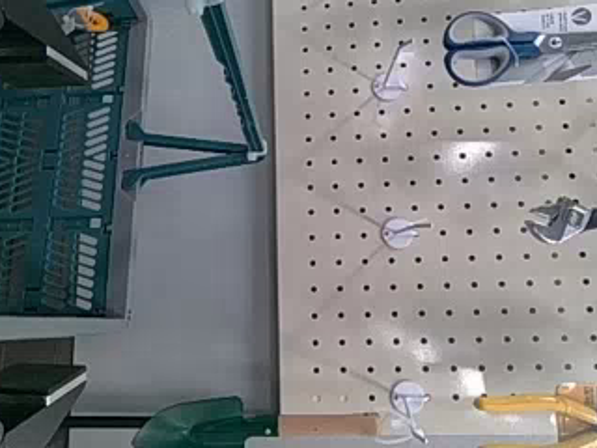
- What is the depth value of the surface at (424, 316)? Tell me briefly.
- The depth of the surface at (424, 316) is 17.3 inches.
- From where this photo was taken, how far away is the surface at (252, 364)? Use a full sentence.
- The picture puts the surface at (252, 364) at a depth of 18.4 inches.
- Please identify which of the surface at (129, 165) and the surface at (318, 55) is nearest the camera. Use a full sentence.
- Measured from the camera, the closer of the surface at (129, 165) and the surface at (318, 55) is the surface at (129, 165).
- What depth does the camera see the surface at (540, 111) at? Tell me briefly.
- The scene depth at the surface at (540, 111) is 18.5 inches.
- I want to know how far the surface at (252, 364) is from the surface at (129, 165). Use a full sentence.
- From the surface at (252, 364) to the surface at (129, 165) it is 10.5 inches.
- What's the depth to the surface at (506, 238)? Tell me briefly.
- The scene depth at the surface at (506, 238) is 17.7 inches.
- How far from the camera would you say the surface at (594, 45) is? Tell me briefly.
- The surface at (594, 45) sits 15.3 inches from the camera.
